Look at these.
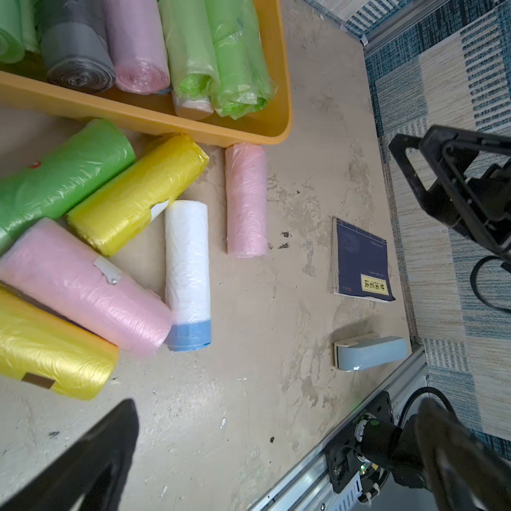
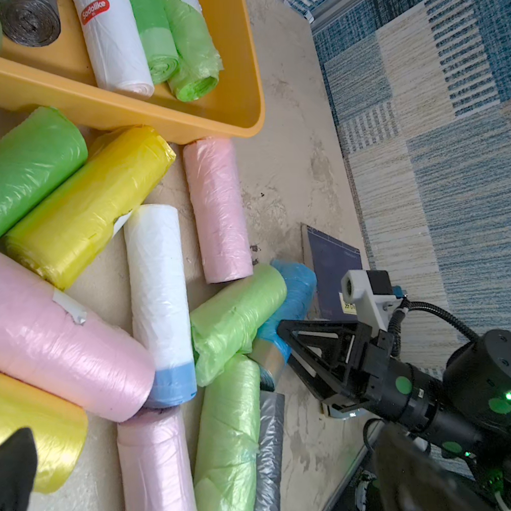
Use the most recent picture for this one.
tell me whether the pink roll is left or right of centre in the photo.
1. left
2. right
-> 1. left
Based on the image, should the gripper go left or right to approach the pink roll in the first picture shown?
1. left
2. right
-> 1. left
